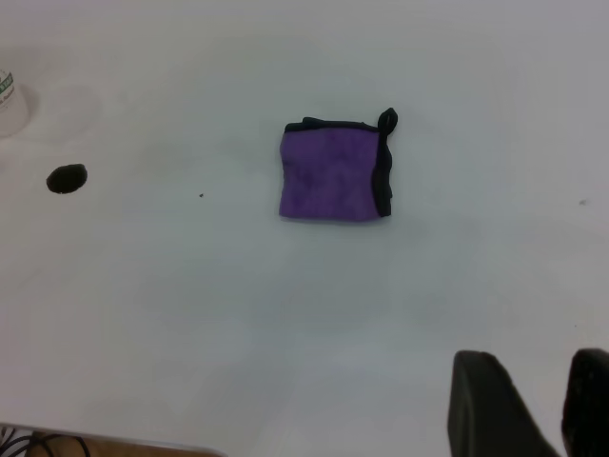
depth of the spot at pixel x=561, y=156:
579 millimetres
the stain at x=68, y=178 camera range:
623 millimetres
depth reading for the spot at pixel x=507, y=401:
100 millimetres
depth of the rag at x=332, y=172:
582 millimetres
